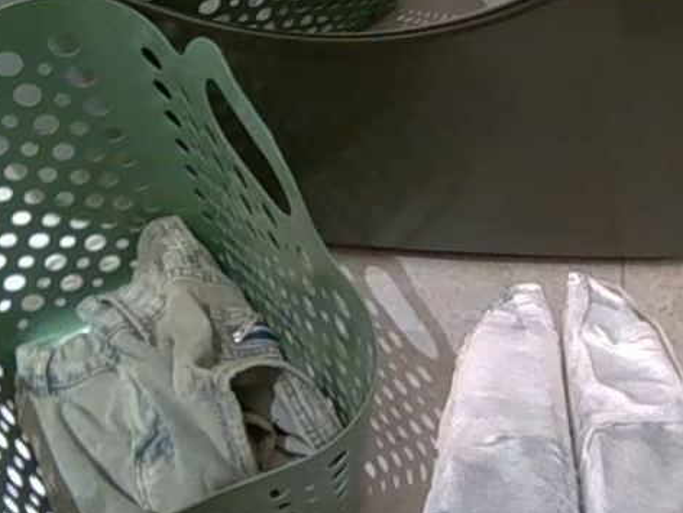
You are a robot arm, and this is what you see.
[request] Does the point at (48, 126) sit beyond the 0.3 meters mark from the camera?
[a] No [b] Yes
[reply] [b] Yes
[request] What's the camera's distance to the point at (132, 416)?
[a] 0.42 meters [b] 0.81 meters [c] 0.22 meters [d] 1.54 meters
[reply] [b] 0.81 meters
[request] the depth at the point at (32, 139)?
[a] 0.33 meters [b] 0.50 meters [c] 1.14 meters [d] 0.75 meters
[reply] [d] 0.75 meters
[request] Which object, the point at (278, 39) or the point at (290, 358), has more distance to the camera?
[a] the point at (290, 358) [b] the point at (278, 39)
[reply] [a] the point at (290, 358)
